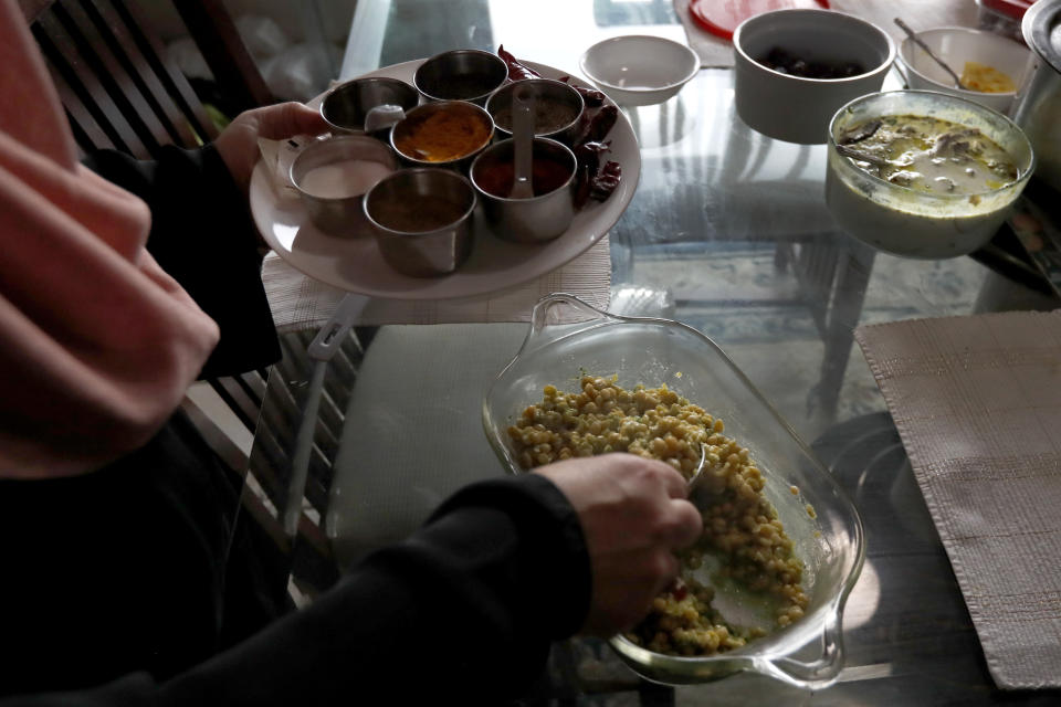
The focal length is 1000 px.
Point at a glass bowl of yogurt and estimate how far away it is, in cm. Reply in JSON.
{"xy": [923, 172], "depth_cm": 84.4}
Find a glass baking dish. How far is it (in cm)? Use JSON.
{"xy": [742, 423], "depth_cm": 75.1}
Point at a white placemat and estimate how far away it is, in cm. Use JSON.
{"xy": [504, 305], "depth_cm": 88.1}
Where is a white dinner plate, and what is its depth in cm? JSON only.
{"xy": [485, 252], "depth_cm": 80.8}
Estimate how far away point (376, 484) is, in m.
0.831
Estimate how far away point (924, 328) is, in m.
0.826
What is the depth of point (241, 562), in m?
0.760
